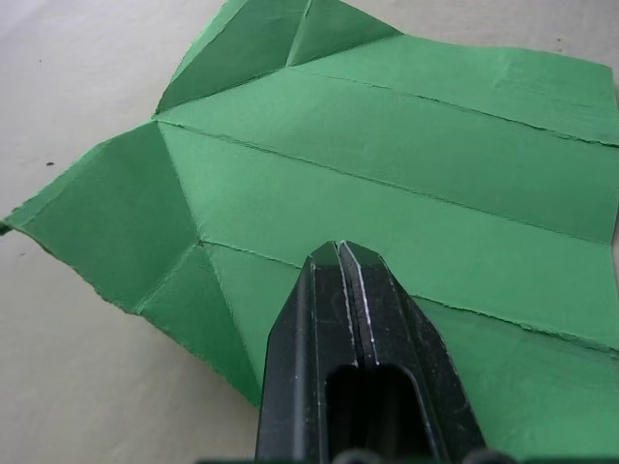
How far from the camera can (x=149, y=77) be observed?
133 mm

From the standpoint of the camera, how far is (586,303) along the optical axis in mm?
94

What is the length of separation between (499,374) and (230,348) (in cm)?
6.2

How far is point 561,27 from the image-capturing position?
15.0 cm

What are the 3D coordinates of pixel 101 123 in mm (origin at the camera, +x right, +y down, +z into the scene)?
(-68, -35, 122)

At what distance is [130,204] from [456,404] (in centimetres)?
8.7

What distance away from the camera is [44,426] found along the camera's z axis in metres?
0.082

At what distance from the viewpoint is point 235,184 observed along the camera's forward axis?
11.3 cm

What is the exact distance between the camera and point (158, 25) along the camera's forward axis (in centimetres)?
14.6

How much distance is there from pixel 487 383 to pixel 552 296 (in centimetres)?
2.9

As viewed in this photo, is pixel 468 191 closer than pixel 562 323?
No

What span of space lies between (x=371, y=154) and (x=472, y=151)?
0.104 feet

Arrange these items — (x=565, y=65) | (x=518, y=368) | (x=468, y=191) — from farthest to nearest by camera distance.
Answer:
(x=565, y=65), (x=468, y=191), (x=518, y=368)

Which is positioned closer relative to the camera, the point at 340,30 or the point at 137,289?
the point at 137,289

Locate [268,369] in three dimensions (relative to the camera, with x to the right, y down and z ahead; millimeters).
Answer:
(-7, 22, 61)

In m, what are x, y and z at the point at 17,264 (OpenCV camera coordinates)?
(-0.074, 0.008, 0.095)

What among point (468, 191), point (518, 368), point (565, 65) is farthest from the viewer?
point (565, 65)

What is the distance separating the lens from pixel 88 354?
0.292ft

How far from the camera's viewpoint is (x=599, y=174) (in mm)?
114

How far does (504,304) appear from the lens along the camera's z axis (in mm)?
94

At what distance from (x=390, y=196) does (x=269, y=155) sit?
0.129 ft

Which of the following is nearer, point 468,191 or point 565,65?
point 468,191

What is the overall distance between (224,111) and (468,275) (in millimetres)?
91
